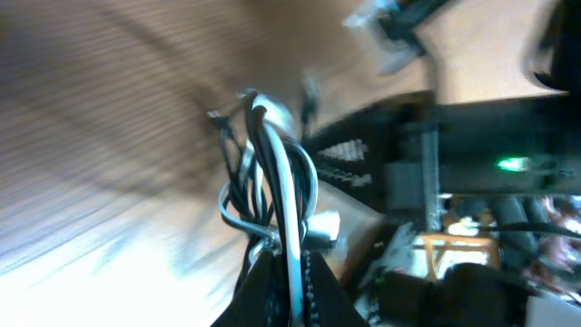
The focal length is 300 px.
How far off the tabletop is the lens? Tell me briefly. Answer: The camera is at 209 millimetres.
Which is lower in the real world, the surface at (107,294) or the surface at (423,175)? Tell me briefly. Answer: It's the surface at (107,294).
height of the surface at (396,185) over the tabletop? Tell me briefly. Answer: It's 139 millimetres up.
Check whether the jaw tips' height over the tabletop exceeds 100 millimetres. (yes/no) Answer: Yes.
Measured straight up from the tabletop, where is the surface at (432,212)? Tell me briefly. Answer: Its height is 155 millimetres.
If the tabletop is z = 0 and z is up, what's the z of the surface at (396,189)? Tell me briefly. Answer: It's 138 millimetres up.
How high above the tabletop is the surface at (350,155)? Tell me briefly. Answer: It's 108 millimetres up.
